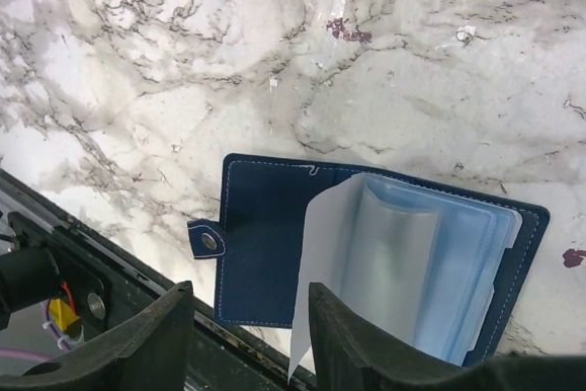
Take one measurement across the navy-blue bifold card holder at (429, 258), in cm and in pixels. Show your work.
Physical size ~ 15.6 cm
Edge pixels: (193, 250), (521, 283)
Size in pixels = sqrt((521 - 193)**2 + (283 - 250)**2) = 330 px
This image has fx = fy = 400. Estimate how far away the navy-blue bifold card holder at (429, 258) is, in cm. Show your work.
Depth = focal length * physical size / size in pixels = 400 * 15.6 / 330 = 18.9 cm
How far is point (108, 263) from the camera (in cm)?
39.4
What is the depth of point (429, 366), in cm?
6.9
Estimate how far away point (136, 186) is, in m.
0.331
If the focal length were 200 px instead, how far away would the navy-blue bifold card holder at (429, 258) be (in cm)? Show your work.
Depth = focal length * physical size / size in pixels = 200 * 15.6 / 330 = 9.5 cm
